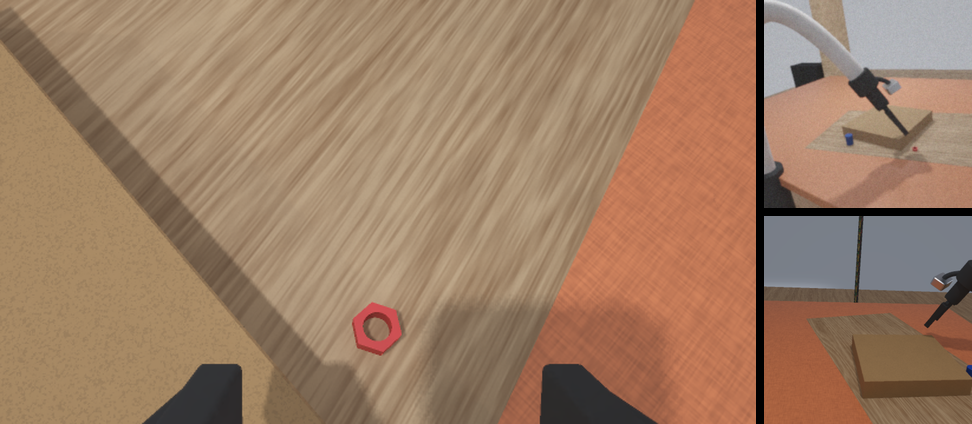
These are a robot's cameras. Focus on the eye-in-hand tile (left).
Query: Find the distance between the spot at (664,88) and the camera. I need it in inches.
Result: 10.4 in.
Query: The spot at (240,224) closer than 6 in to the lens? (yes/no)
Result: No.
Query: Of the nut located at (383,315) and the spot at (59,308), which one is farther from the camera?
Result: The nut located at (383,315).
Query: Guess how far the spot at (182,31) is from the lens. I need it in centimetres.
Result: 24.9 cm.
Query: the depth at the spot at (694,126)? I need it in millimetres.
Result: 256 mm.
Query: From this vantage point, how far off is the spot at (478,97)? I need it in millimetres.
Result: 249 mm.
